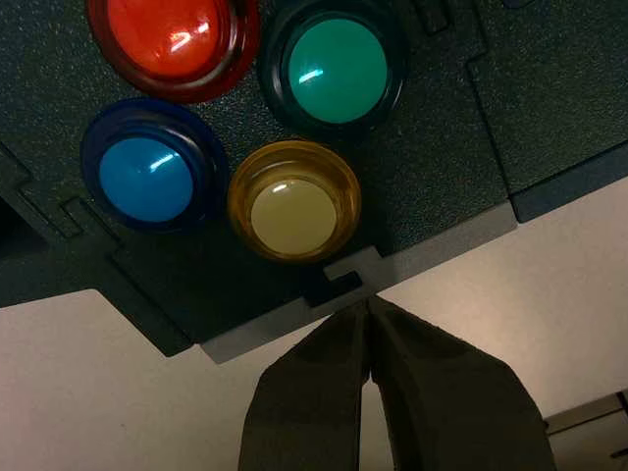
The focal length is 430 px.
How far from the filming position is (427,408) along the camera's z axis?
0.07 meters

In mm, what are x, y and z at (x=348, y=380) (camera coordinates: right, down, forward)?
(7, 28, 81)

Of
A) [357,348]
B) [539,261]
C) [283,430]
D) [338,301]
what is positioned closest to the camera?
[283,430]

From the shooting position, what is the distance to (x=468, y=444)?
0.07 meters

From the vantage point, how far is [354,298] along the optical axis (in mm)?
133

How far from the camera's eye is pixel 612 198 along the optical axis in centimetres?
20.5

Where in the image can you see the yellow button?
(294, 203)

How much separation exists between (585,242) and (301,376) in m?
0.20

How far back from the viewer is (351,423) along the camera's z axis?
70 millimetres

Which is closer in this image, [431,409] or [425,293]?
[431,409]

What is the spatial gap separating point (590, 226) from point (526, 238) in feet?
0.11

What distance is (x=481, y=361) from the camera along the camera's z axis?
8.6 cm

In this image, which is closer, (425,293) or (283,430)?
(283,430)

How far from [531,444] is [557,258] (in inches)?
7.21

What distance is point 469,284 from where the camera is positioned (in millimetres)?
229

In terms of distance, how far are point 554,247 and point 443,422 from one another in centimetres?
18.5

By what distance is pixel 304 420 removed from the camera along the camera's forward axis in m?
0.07

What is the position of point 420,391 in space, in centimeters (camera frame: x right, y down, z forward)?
(2.0, 2.9, 7.8)
